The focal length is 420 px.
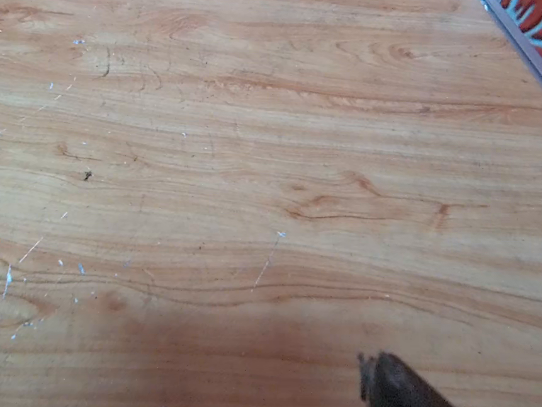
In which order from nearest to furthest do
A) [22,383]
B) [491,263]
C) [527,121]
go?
[22,383]
[491,263]
[527,121]

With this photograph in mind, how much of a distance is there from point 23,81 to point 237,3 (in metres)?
0.171

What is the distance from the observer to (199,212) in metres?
0.209

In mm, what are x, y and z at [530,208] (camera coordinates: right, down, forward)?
(129, -1, 265)

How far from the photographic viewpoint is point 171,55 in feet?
0.872

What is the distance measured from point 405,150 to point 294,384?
0.143 meters

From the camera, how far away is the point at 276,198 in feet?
0.740

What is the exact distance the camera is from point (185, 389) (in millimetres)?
168

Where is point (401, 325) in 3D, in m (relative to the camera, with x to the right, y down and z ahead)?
(0.051, 0.046, 0.207)

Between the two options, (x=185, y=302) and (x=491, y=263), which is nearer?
(x=185, y=302)

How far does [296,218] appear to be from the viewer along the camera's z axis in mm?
222

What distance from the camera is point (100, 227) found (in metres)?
0.190

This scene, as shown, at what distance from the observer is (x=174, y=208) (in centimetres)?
20.6

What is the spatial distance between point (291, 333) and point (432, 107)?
6.90 inches

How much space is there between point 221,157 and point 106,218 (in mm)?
70

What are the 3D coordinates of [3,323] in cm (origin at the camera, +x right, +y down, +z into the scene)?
(-10.7, 4.6, 15.7)

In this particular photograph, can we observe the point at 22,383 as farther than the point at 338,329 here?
No

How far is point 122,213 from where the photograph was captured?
0.197 meters

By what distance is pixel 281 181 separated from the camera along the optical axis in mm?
233

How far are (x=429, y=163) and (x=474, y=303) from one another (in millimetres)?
75

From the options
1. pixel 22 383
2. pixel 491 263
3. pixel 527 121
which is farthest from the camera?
pixel 527 121

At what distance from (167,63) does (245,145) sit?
7.7 cm
